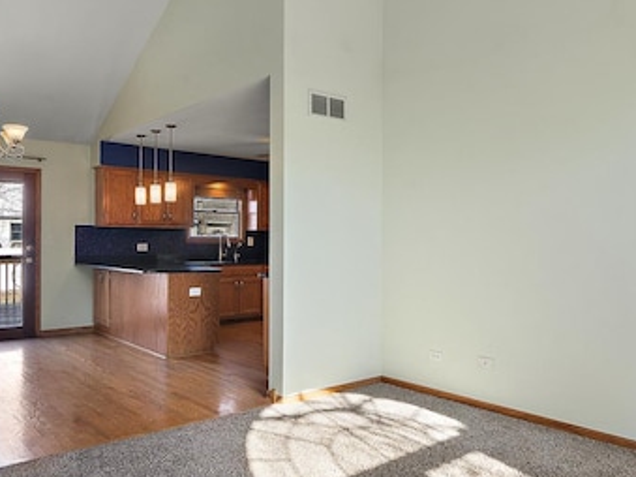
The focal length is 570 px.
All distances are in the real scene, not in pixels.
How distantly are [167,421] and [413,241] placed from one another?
2.25m

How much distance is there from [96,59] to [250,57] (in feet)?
8.02

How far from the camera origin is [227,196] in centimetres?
842

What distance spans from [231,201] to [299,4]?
185 inches

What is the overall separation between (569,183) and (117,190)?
218 inches

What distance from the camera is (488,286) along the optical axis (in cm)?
404

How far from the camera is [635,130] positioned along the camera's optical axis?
3.32m

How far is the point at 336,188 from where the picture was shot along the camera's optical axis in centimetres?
442

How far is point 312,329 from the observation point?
4.30 metres

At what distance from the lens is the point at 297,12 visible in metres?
4.10

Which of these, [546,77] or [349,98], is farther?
[349,98]

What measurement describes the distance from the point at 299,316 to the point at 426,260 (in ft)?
3.57

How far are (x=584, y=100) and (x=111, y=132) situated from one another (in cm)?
532

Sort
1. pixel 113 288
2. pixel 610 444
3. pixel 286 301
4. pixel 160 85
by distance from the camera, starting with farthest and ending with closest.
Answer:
pixel 113 288, pixel 160 85, pixel 286 301, pixel 610 444

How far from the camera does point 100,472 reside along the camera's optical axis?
2.98m

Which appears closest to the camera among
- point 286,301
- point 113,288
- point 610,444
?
point 610,444

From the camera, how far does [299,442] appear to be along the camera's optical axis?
3.39m

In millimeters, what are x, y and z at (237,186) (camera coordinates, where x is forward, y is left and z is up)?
(8467, 1216, 787)

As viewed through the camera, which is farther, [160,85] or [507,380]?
[160,85]

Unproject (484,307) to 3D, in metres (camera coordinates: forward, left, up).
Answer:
(4.07, -1.18, -0.48)

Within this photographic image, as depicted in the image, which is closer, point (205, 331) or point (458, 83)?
point (458, 83)

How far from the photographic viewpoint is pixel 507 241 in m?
3.92

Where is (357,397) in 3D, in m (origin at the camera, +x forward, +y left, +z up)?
(4.35, -0.30, -1.20)
